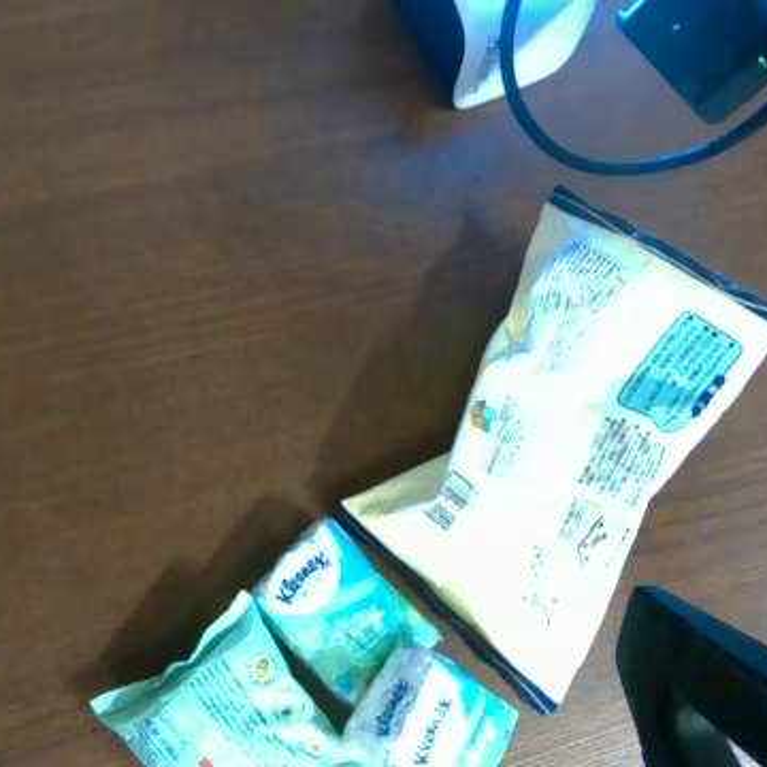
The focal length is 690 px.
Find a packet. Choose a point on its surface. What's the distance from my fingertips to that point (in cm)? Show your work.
Where the fingertips would meet: at (277, 630), depth ≈ 9.5 cm
Packet: at (629, 348), depth ≈ 33.4 cm
Ahead = object depth − fingertip depth = 33.4 − 9.5 = 23.9 cm
Right of the fingertips ≈ 16.8 cm
Down from the fingertips ≈ -5.2 cm
Straight-line distance = √(ahead² + right² + down²) = √(23.9² + 16.8² + (-5.2)²) = 29.7 cm
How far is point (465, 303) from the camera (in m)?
0.38
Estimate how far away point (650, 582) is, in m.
0.35
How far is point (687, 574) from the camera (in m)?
0.35
